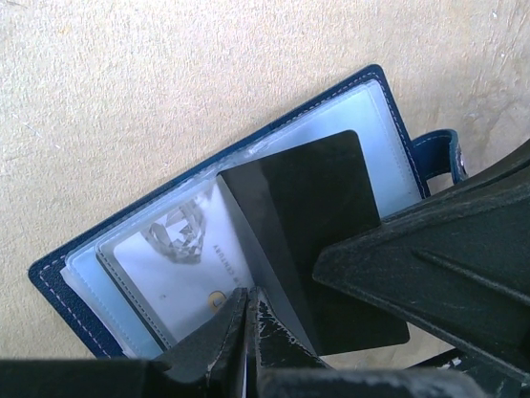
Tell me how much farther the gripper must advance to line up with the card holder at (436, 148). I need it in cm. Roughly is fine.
6 cm
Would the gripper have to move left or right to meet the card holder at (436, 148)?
Right
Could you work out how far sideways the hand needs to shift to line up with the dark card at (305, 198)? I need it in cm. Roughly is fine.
2 cm right
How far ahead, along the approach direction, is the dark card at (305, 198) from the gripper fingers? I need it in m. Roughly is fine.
0.02 m
